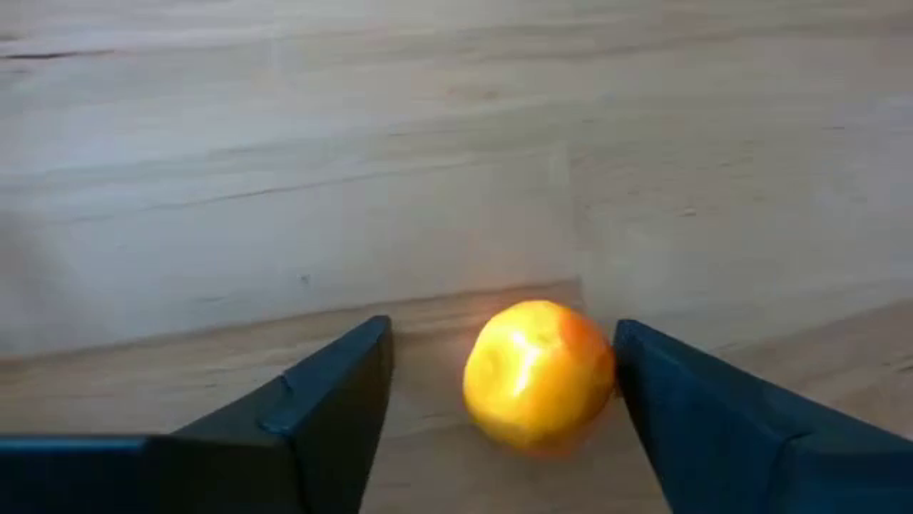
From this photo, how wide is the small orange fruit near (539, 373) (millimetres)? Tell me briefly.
Side to side, the width of the small orange fruit near (539, 373) is about 28 mm.
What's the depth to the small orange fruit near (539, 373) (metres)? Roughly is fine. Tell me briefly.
In this image, the depth of the small orange fruit near (539, 373) is roughly 0.09 m.
